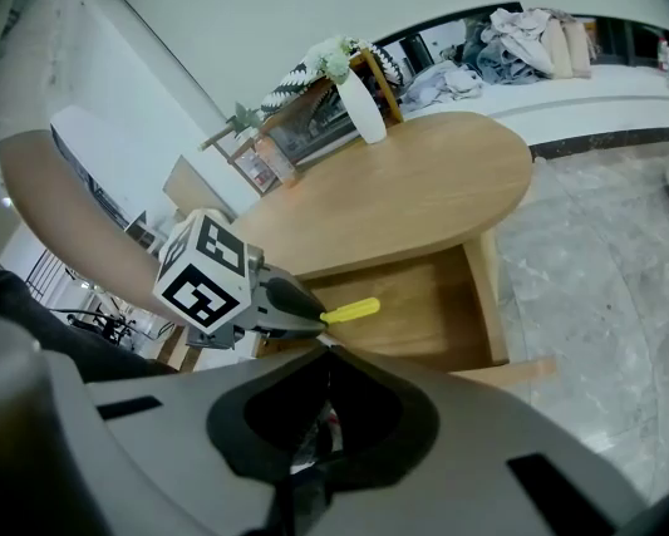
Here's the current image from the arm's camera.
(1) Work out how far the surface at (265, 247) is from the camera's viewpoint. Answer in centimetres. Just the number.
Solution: 40.9
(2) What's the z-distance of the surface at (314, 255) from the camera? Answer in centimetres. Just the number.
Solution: 28.6
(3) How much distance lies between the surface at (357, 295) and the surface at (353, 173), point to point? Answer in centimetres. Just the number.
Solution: 26.7
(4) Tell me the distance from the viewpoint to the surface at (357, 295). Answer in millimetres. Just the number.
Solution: 336
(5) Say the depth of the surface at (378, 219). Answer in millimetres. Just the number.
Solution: 256
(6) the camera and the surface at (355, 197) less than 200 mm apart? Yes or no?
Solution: no
